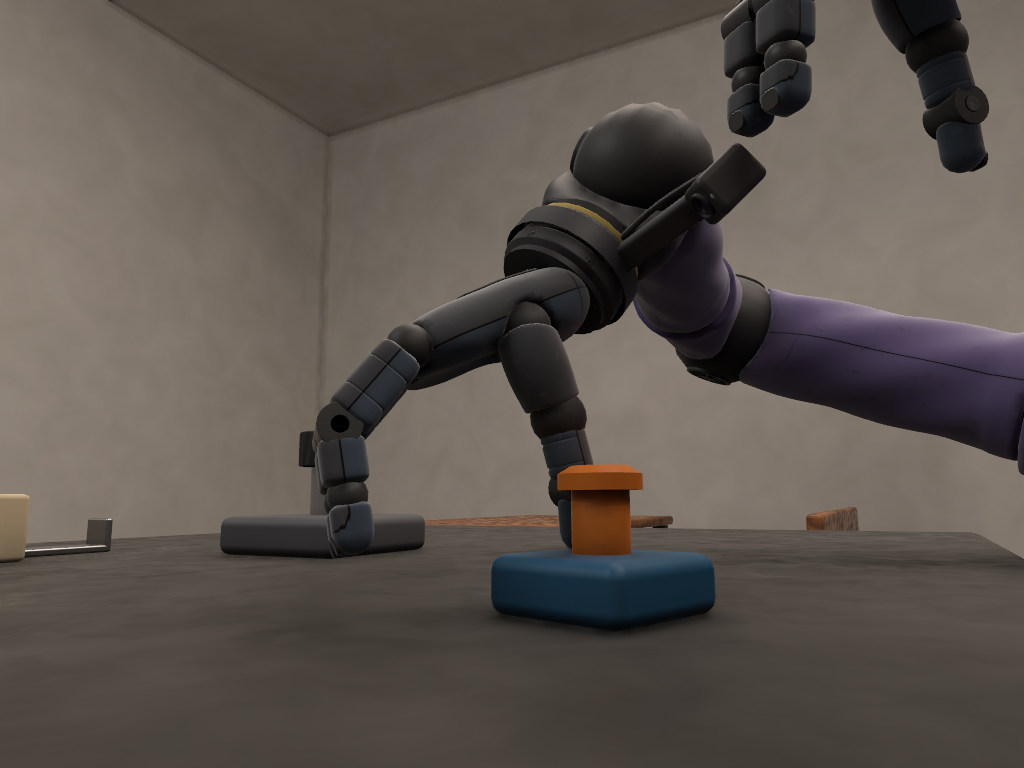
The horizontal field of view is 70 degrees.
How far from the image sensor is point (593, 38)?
17.070ft

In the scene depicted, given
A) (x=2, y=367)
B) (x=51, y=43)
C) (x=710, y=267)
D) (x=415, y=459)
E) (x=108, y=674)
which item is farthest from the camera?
(x=415, y=459)

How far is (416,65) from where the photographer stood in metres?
5.513

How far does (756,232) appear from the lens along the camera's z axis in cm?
462.7

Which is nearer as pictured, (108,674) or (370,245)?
(108,674)

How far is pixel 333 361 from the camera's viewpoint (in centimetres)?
619.5

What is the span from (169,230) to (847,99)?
453.7 cm

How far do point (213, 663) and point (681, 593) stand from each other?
0.149 m

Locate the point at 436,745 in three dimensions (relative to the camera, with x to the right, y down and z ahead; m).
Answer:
(-0.013, 0.063, 0.126)

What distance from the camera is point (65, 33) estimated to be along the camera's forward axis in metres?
4.502

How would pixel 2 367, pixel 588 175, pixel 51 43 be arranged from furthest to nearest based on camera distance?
pixel 51 43, pixel 2 367, pixel 588 175

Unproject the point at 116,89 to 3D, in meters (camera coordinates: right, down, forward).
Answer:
(-2.603, -1.939, 4.775)

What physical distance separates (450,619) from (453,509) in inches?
206.84

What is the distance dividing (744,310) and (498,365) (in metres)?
4.830

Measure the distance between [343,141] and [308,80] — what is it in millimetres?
826

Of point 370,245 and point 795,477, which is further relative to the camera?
point 370,245

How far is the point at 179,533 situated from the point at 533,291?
17.236 feet

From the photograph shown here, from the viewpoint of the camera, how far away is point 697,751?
4.81 inches

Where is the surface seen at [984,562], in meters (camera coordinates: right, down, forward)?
(0.303, 0.114, 0.465)

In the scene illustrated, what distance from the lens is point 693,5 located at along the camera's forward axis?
15.949ft

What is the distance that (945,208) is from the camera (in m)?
4.133

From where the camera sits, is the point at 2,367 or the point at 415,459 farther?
the point at 415,459

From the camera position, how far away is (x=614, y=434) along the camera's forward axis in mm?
4899
